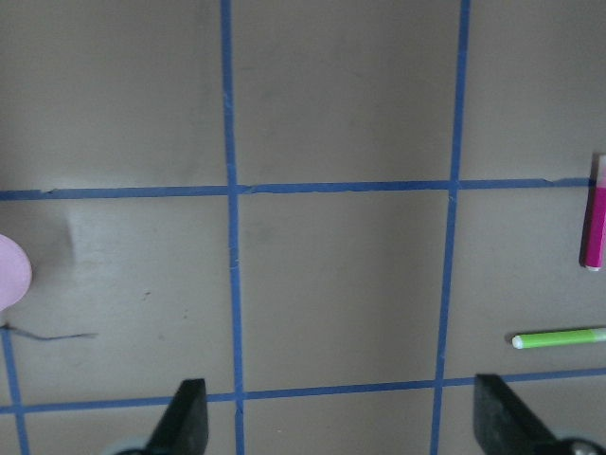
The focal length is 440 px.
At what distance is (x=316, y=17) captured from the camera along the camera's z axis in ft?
1.416

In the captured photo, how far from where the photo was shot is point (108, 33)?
1.372ft

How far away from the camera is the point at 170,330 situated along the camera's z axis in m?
0.488

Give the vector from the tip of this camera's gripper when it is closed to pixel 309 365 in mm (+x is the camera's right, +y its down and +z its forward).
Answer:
(-7, 102, 352)

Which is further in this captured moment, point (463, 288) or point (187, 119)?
point (463, 288)

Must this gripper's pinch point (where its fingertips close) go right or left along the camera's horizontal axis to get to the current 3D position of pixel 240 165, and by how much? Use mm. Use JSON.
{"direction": "left", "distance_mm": 79}

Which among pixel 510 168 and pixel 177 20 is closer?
pixel 177 20

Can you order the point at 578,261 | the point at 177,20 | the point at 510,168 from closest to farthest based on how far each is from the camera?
the point at 177,20 < the point at 510,168 < the point at 578,261

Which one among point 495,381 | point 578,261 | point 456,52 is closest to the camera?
point 495,381

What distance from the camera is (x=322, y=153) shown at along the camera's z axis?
18.12 inches

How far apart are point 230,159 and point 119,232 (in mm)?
139

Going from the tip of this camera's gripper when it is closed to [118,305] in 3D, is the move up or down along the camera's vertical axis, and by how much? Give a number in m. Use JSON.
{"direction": "down", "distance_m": 0.027}

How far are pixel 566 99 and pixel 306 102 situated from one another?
0.281 m

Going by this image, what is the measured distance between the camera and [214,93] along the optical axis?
43.8 centimetres

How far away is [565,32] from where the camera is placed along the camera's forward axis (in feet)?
1.495

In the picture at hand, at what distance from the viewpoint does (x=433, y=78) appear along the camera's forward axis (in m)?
0.454

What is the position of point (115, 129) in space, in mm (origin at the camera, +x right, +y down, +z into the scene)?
(-189, -97, 437)

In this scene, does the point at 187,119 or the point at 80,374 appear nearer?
the point at 187,119

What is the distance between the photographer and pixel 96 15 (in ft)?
1.358

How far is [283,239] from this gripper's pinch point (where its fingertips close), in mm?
322

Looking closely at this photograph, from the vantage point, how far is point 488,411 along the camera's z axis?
0.134 meters

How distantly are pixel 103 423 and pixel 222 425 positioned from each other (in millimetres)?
136

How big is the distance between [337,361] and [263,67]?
333 mm

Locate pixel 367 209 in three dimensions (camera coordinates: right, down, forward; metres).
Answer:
(0.068, -0.019, 0.478)

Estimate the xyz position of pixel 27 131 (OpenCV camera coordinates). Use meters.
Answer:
(-0.272, -0.094, 0.430)

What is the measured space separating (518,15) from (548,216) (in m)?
0.218

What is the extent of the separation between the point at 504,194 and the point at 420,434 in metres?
0.308
